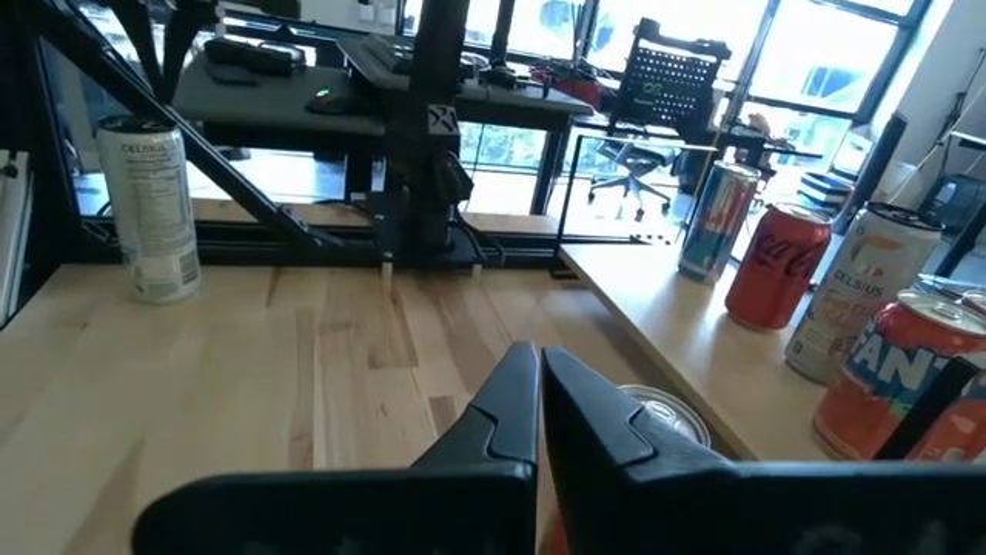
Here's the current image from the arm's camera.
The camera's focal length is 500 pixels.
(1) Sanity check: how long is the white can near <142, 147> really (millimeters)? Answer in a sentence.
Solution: Along its longest axis, the white can near <142, 147> measures 161 mm.
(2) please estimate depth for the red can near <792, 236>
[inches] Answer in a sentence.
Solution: The camera is separated from the red can near <792, 236> by 18.3 in.
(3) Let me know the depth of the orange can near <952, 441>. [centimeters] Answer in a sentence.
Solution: The camera sees the orange can near <952, 441> at a depth of 35.3 cm.
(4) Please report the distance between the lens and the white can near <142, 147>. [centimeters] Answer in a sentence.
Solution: The distance from the camera to the white can near <142, 147> is 38.4 cm.
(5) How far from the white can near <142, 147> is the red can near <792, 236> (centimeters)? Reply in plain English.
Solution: Straight-line distance, the red can near <792, 236> to the white can near <142, 147>: 56.2 cm.
